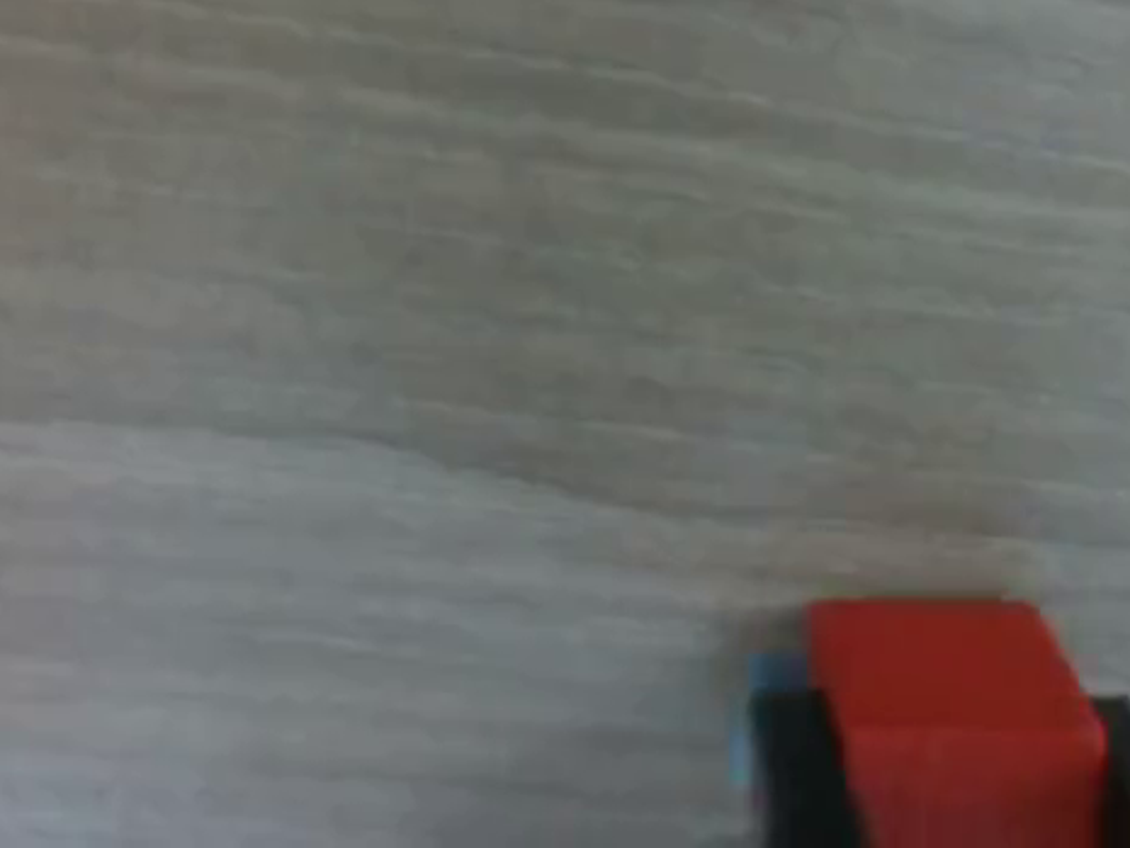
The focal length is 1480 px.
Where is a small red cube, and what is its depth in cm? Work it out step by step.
Pixel: (973, 737)
Edge pixels: (837, 724), (1099, 724)
Apparent size = 1099 - 837 = 262 px
True size ≈ 2.5 cm
Distance = focal length * true size / apparent size = 1480 * 2.5 / 262 = 14.1 cm
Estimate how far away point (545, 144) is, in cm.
15.0
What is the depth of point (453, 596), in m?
0.164
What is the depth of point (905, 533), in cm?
16.6
